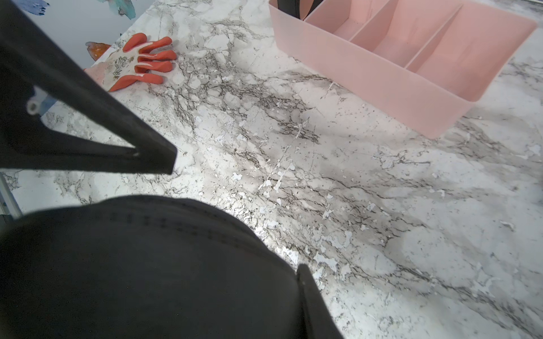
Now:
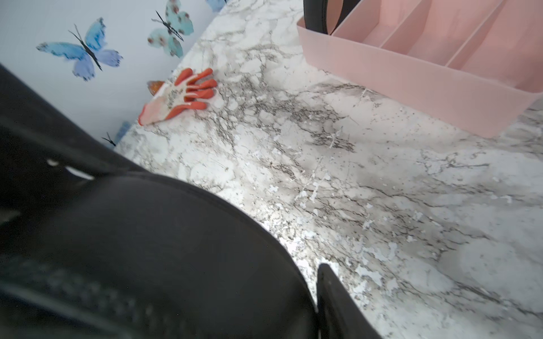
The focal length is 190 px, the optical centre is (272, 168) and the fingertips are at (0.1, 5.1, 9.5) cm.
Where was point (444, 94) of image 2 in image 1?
[401, 95]
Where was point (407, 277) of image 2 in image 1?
[359, 262]
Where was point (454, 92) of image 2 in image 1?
[409, 93]
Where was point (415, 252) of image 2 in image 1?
[367, 240]
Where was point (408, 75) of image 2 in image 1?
[372, 72]
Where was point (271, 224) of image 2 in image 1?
[233, 213]
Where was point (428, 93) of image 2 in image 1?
[387, 92]
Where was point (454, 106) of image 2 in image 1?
[408, 107]
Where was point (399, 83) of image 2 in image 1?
[363, 79]
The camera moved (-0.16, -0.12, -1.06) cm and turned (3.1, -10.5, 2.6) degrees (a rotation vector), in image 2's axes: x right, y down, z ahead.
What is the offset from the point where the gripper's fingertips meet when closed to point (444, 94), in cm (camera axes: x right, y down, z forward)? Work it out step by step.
Match in image 1: (401, 95)
Lens distortion: small
Corrected for the turn = (401, 95) rotated by (-3.1, 10.5, -2.6) degrees = (452, 89)
Disparity in x = 452 - 444 = 8 px, too small to triangulate
Estimated depth ~ 20.9 cm
Right of the camera ~ 19.0 cm
Down from the camera ~ -7.6 cm
Offset = (right, down, depth) - fingertips = (19.0, -7.6, 20.9) - (0.1, 5.1, 9.5) = (18.9, -12.7, 11.4) cm
Between the fingers? no
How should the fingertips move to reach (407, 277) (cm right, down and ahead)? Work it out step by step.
Match in image 1: (359, 262)
Lens distortion: small
Corrected for the turn = (359, 262) rotated by (-3.1, 10.5, -2.6) degrees = (415, 282)
Disparity in x = 415 - 407 = 8 px, too small to triangulate
Estimated depth ~ 19.7 cm
Right of the camera ~ 14.0 cm
Down from the camera ~ 10.6 cm
Offset = (right, down, depth) - fingertips = (14.0, 10.6, 19.7) - (0.1, 5.1, 9.5) = (13.9, 5.5, 10.2) cm
Between the fingers? no
